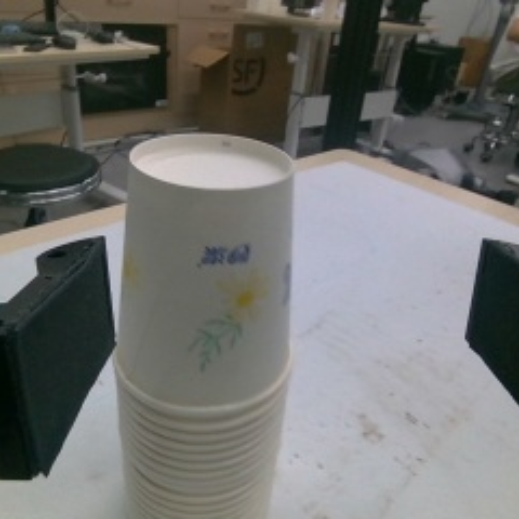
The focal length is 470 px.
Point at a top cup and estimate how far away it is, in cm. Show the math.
Location: (202, 353)
Edges: (201, 405), (208, 135)
Size in pixels = √((208 − 201)² + (405 − 135)²) = 270 px
Actual size ≈ 9.5 cm
Distance = focal length × actual size ÷ size in pixels = 470 × 9.5 ÷ 270 = 16.5 cm
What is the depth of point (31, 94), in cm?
173.9
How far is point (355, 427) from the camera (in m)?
0.29
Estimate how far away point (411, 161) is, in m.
2.06
